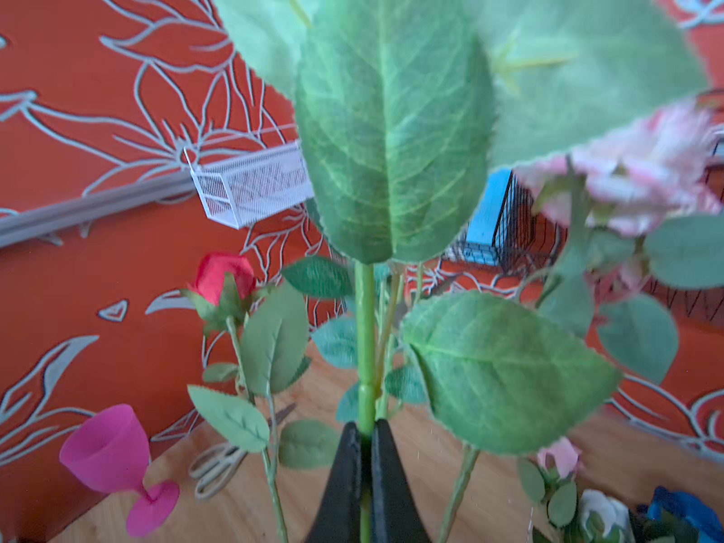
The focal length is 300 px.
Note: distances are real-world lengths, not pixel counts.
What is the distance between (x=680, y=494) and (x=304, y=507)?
1.536ft

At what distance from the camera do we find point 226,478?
20.14 inches

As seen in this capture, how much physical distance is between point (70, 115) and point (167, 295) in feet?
0.98

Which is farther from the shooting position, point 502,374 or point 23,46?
point 23,46

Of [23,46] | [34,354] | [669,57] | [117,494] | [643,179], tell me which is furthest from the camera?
[117,494]

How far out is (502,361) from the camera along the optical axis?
7.3 centimetres

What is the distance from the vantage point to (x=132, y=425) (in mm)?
438

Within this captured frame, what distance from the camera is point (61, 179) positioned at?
17.90 inches

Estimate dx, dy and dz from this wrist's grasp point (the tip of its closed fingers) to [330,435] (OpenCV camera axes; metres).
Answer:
(-0.022, 0.059, 0.120)

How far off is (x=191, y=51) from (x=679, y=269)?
70.4cm

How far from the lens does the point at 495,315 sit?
0.246ft

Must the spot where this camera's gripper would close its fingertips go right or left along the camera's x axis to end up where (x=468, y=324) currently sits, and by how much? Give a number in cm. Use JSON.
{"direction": "right", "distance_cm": 2.7}

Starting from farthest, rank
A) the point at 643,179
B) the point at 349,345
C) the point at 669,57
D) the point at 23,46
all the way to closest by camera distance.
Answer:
the point at 23,46
the point at 349,345
the point at 643,179
the point at 669,57

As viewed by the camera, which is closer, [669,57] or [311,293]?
[669,57]

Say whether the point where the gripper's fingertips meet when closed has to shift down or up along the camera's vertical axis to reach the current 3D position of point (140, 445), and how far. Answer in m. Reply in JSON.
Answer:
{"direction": "down", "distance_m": 0.188}

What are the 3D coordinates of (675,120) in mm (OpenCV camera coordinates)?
(122, -55, 115)

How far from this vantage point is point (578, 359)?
69mm

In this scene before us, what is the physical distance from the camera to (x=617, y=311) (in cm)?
15.5

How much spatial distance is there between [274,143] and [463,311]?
2.276 feet

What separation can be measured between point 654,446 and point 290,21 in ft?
2.09

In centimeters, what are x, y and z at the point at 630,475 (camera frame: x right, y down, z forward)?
(36.3, 25.8, 41.3)

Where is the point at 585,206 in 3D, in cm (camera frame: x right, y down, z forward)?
(9.5, -2.6, 12.7)

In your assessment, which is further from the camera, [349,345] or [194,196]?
[194,196]

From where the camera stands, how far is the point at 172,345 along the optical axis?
2.009 ft

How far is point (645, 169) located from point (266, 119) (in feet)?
2.21

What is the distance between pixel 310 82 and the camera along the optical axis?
0.06 m

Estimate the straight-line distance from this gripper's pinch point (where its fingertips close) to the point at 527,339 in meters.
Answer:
0.06
